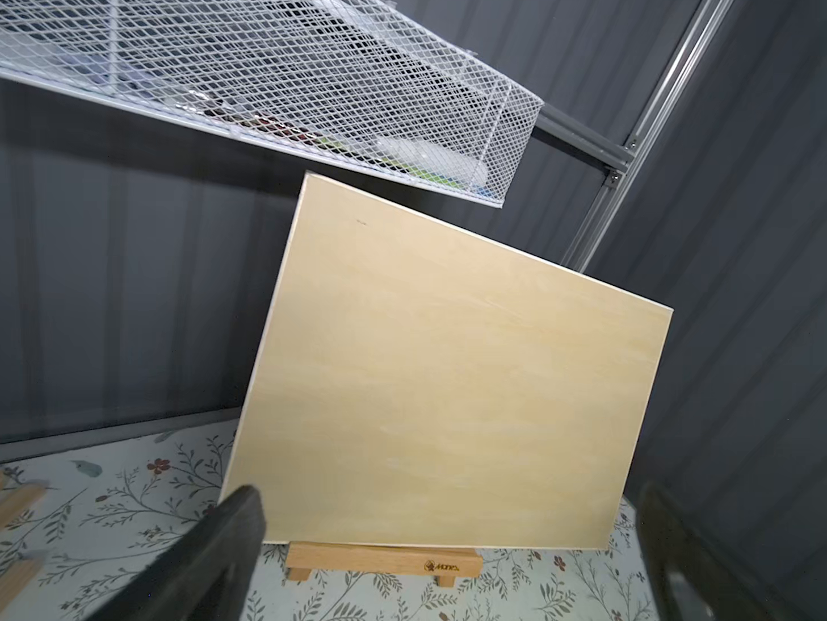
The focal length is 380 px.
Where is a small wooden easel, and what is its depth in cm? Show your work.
Location: (444, 563)
Endpoints: (286, 560), (481, 568)
Apparent span = sqrt((481 - 286)^2 + (568 - 560)^2) = 195 px
Physical span ≈ 19.0 cm
Distance = focal length * physical span / apparent span = 380 * 19.0 / 195 = 37.0 cm
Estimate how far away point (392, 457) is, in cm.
36.4
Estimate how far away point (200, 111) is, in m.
0.228
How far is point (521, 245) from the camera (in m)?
0.673
